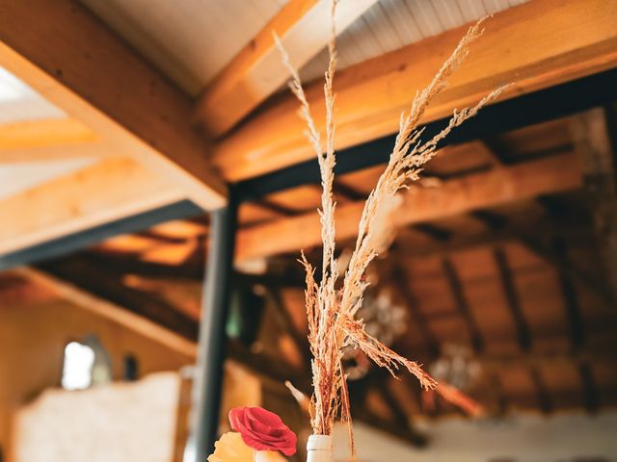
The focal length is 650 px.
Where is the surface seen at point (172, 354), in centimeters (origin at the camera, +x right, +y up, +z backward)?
(-161, -146, -765)

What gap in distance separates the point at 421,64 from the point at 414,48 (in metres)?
0.11

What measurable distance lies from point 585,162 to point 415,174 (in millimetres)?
2552

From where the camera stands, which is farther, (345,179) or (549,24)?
(345,179)

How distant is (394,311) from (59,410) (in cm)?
335

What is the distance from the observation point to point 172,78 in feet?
10.2

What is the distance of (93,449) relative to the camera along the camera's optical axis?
19.3 ft

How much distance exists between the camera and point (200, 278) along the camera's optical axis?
212 inches

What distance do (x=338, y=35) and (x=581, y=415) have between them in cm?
760

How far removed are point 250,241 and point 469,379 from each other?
3234 millimetres

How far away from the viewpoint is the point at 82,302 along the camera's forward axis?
16.5 feet

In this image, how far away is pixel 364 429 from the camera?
9.66 metres

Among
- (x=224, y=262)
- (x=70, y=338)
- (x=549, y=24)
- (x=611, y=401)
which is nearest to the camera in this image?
(x=549, y=24)

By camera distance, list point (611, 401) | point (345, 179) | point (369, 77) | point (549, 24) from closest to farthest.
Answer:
point (549, 24) < point (369, 77) < point (345, 179) < point (611, 401)

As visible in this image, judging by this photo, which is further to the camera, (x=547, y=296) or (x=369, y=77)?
(x=547, y=296)

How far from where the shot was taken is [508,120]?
2.58 metres

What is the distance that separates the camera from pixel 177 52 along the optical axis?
2.92 m

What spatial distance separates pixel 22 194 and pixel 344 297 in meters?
3.64

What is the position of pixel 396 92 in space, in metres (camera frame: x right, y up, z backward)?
(0.37, 0.58, -2.70)

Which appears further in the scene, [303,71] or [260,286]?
[260,286]

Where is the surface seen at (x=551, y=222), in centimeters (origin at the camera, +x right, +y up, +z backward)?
(210, 7, -558)

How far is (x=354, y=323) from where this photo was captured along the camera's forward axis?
1.26m

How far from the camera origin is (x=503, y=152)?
4344mm
